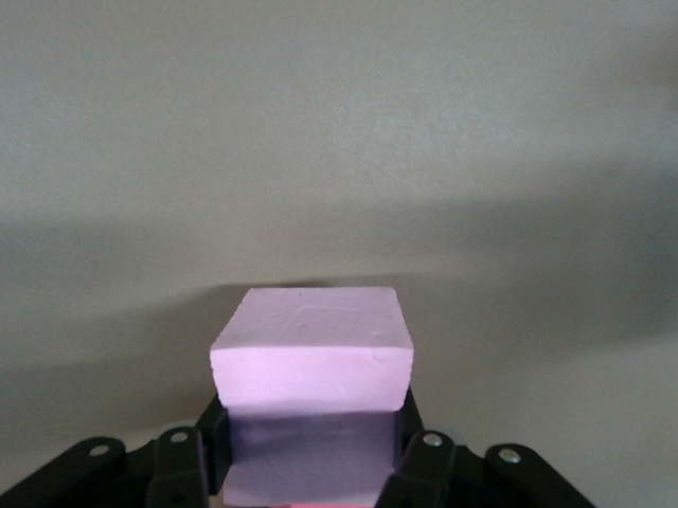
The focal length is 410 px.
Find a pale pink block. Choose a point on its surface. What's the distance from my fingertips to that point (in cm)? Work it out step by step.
Where the fingertips would meet: at (316, 413), depth ≈ 16.4 cm
Pale pink block: at (304, 349), depth ≈ 12.7 cm
Ahead = object depth − fingertip depth = 12.7 − 16.4 = -3.7 cm
Right of the fingertips ≈ -0.1 cm
Down from the fingertips ≈ -3.4 cm
Total distance = √(ahead² + right² + down²) = √((-3.7)² + (-0.1)² + (-3.4)²) = 5.0 cm
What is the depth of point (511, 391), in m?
0.271
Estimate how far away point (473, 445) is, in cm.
26.9
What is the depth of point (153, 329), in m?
0.204
